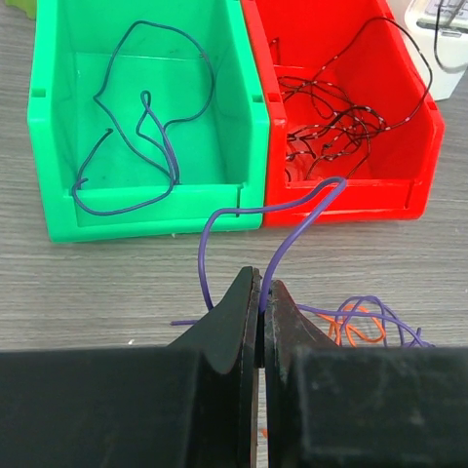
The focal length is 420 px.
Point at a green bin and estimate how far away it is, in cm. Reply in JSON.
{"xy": [220, 141], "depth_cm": 31.1}
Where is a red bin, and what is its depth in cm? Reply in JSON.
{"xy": [300, 29], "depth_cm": 34.0}
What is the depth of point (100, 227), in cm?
22.8
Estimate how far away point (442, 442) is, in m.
0.030
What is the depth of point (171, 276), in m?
0.263
